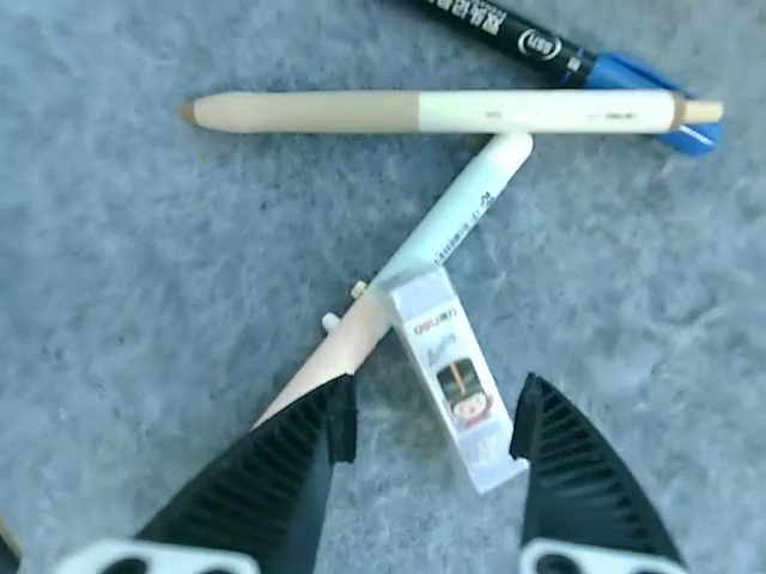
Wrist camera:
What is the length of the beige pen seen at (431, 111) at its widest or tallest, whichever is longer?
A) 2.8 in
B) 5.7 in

B)

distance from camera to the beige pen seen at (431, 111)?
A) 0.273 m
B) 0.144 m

B)

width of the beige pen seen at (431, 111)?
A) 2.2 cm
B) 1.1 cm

B)

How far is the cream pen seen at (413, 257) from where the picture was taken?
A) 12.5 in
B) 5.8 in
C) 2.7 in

B)

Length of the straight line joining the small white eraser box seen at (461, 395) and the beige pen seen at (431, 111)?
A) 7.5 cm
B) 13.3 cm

A)

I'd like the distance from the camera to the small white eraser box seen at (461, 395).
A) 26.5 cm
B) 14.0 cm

B)

